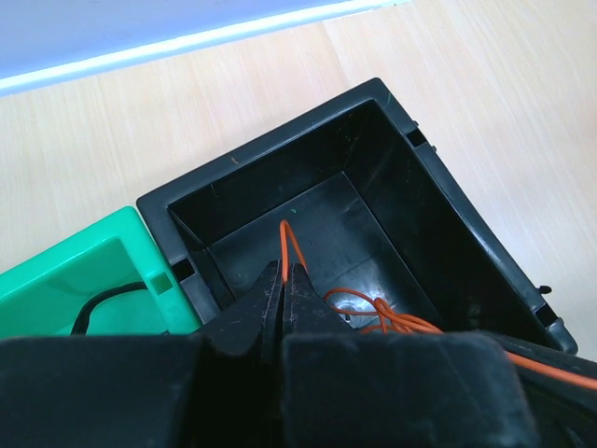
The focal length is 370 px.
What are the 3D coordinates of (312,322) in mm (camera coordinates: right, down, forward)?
(3, 21, 84)

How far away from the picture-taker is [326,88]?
0.819ft

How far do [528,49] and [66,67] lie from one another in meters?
0.33

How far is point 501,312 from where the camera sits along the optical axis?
15.8 cm

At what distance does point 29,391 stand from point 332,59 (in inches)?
10.45

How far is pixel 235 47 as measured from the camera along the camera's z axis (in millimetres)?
253

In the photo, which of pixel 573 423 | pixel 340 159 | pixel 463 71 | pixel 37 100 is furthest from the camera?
pixel 463 71

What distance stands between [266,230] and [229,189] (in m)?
0.06

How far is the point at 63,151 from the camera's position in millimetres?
227

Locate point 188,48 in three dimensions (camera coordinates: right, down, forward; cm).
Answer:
(-7.8, -12.6, 25.1)

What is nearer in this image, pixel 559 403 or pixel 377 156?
pixel 559 403

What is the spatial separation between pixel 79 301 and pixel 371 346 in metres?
0.19

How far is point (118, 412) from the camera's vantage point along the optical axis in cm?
3.0

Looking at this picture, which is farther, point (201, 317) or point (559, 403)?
point (201, 317)

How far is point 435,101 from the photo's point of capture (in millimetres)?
252

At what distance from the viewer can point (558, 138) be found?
25.1cm

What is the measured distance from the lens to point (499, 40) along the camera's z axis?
0.27 m
